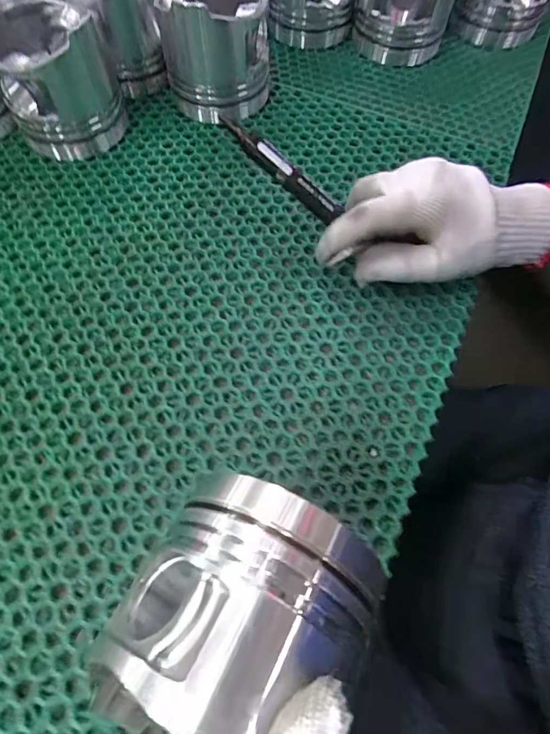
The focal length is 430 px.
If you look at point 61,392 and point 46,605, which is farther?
point 61,392

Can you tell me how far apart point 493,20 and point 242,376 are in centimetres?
45.8

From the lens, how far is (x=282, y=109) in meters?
0.388

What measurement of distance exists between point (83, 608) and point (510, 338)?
2.467ft

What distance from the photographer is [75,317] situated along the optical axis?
0.293 m

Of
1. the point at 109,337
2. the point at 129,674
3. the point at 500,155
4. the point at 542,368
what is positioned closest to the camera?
the point at 129,674

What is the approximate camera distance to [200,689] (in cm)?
12.0

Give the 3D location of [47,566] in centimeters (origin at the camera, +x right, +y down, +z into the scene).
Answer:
(-12.3, 10.8, 22.8)

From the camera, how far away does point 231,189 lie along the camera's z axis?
34.4 cm

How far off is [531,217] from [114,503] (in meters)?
0.315

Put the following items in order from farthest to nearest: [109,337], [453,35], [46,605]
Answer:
[453,35]
[109,337]
[46,605]

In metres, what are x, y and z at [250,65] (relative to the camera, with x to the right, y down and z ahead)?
(-0.020, -0.248, 0.348)

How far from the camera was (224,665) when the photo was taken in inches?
4.91

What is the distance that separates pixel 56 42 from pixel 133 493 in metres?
0.348

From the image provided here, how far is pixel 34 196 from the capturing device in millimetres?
337

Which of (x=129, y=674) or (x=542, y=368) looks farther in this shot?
(x=542, y=368)

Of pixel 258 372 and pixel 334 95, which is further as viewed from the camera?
pixel 334 95

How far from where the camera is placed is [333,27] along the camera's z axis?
0.419 m

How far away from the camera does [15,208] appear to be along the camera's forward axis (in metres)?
0.331

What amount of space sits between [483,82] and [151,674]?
0.530m

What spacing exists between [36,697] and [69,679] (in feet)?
0.054

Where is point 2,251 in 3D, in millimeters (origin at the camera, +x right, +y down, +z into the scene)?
(-205, -86, 314)

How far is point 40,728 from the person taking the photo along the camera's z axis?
0.201 m
